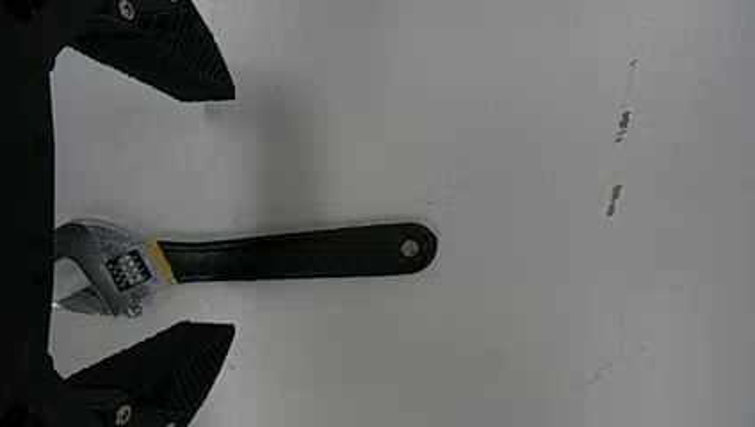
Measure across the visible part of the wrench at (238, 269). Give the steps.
True span ≈ 16.1 cm
Endpoints: (81, 268), (419, 272)
Span in the image = √((419 − 81)² + (272 − 268)²) = 338 px
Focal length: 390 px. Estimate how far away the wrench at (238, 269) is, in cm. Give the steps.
Depth = focal length × true span / span in the image = 390 × 16.1 / 338 = 18.6 cm
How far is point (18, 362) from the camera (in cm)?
7.9
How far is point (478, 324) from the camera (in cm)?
20.1
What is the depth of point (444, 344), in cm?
20.2
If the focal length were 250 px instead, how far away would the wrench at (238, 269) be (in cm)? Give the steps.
Depth = focal length × true span / span in the image = 250 × 16.1 / 338 = 11.9 cm
